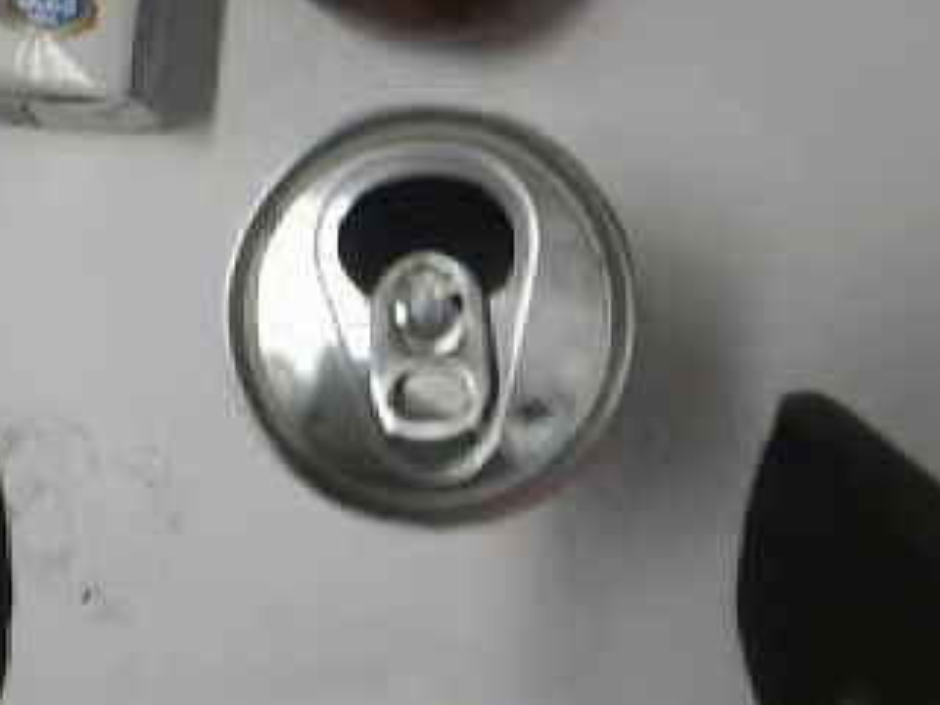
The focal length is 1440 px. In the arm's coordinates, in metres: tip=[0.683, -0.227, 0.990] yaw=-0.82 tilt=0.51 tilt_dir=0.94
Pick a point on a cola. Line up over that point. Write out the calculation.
Cola: at (430, 309)
Spot straight below the gripper: (419, 463)
Error right in the image ≈ 0.001 m
Error up in the image ≈ 0.019 m
Image right, in the arm's axes = (cos(yaw), sin(yaw)) = (cos(-0.82), sin(-0.82)) = (0.682, -0.731)
Image up, in the arm's axes = (-sin(yaw), cos(yaw)) = (0.731, 0.682)
Move = error right × image right + error up × image up = 0.001 × (0.682, -0.731) + 0.019 × (0.731, 0.682) = (0.015, 0.012) m
Goal = tip + move = (0.683, -0.227) + (0.015, 0.012) = (0.698, -0.215) m
Distance to move = √(0.015² + 0.012²) = 0.019 m
Lined up before moving (within 0.02 m)? 0.019 < 0.02, so yes
